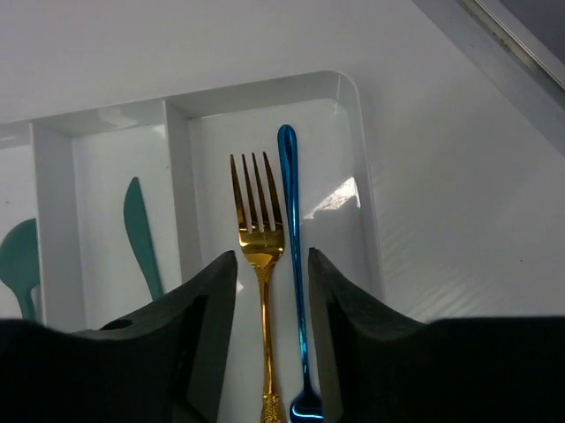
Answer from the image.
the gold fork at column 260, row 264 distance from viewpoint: 0.203 m
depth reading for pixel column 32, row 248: 0.217 m
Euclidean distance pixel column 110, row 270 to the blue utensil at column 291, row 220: 0.118 m
